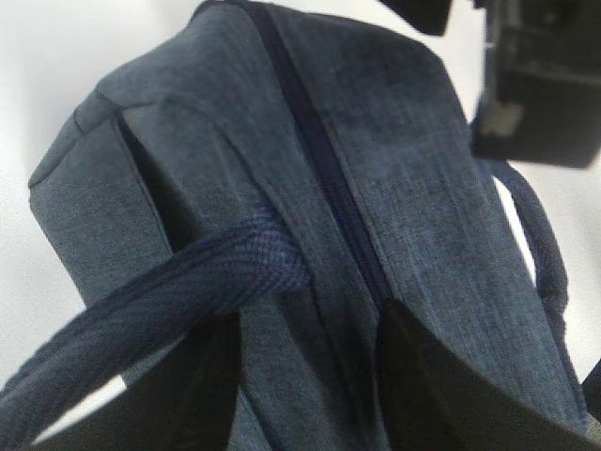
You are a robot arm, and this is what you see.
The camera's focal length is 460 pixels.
The left/right gap between the gripper fingers and the bag at (372, 328) measures 16 millimetres to the right.
The estimated depth of the bag at (372, 328) from the camera is 118 millimetres.
